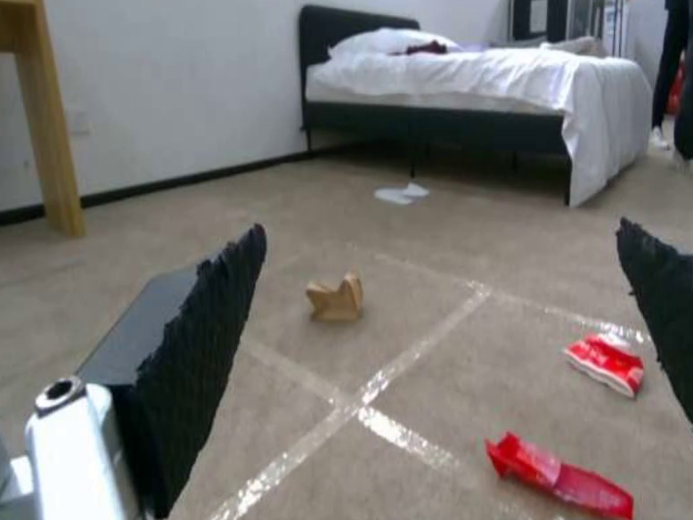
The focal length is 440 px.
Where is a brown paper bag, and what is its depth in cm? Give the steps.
Pixel: (337, 298)
Opposite edges: (312, 306), (362, 294)
Size in the image = √((362 − 312)² + (306 − 294)²) = 51 px
Physical size ≈ 13.8 cm
Depth = focal length × physical size / size in the image = 440 × 13.8 / 51 = 119.1 cm
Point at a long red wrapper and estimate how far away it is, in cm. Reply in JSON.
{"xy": [558, 479], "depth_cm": 68.4}
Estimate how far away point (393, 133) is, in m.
2.754
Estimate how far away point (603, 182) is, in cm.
207.3
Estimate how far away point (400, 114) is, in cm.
268.2
